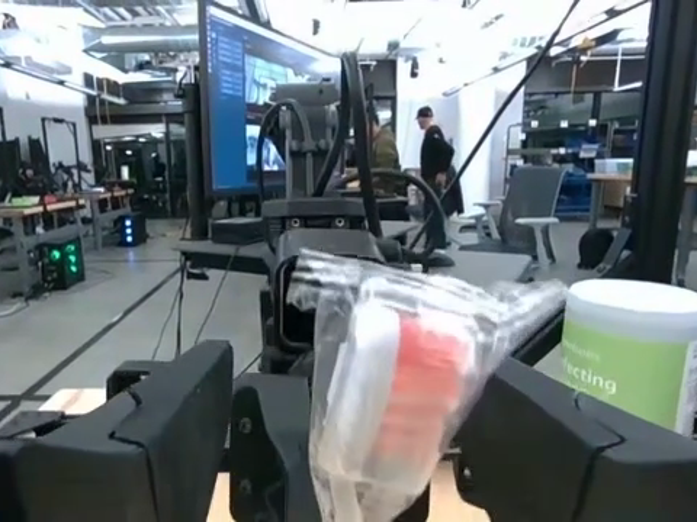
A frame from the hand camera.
vertical offset, wrist-cam image, gripper line to the white cylinder
(Unit: cm)

15.0 cm down.

In which lateral direction, left or right, does the white cylinder sit relative to the gripper?

Right.

Estimate how far from the lens the white cylinder is. (Unit: cm)

39.1 cm.

